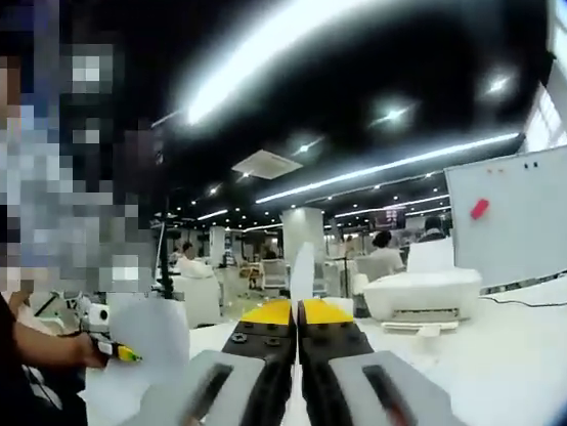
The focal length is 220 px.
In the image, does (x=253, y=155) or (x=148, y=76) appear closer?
(x=148, y=76)

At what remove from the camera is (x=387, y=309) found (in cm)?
65.0

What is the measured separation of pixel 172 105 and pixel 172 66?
2.210ft

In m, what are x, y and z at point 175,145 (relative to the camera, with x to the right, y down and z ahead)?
(-0.445, -0.268, 0.772)

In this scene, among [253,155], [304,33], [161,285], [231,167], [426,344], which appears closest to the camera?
[426,344]

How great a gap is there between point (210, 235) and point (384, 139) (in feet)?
13.676

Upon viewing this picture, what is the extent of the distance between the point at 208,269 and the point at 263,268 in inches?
68.18

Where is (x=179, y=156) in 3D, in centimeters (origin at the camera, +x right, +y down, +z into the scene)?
(-41.7, -22.1, 76.8)

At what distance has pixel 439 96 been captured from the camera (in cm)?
209.0

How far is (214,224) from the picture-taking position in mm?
4897

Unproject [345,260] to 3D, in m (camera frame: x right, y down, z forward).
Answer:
(1.079, 0.846, 3.619)

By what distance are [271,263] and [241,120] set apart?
7.986 feet

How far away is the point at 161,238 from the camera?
763 millimetres

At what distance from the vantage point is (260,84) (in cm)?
219.7

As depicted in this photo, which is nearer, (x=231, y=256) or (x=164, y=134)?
(x=164, y=134)

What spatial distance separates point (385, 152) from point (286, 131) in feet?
6.359

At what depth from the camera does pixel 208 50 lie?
1588mm

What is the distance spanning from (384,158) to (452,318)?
3910mm

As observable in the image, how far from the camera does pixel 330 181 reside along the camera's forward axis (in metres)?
4.522

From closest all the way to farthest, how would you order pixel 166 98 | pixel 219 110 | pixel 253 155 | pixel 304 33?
pixel 304 33
pixel 166 98
pixel 219 110
pixel 253 155

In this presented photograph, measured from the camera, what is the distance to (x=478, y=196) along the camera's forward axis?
68.3 centimetres

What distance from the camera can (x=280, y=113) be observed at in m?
2.707

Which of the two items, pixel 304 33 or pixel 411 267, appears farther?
pixel 304 33
